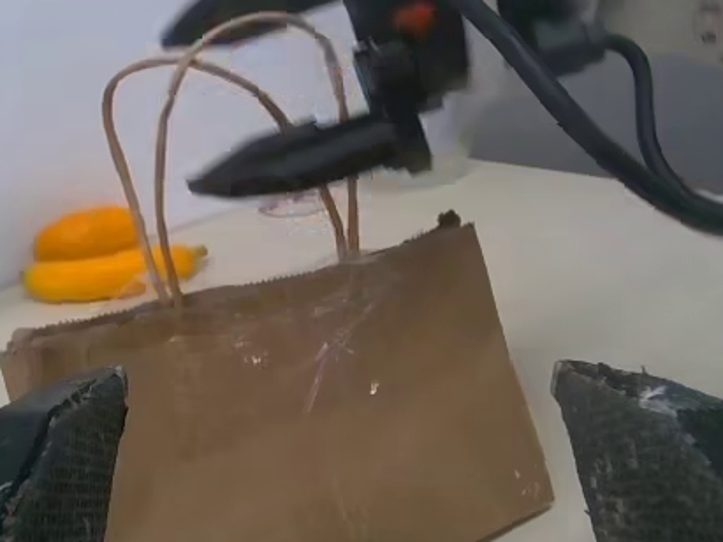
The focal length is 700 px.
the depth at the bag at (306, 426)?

Around 0.252 m

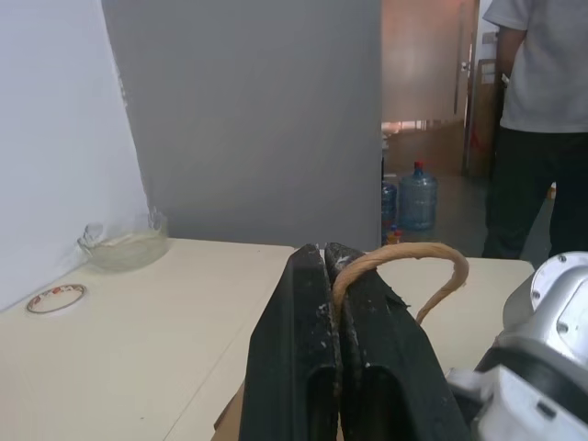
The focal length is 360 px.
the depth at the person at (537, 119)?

Around 0.922 m

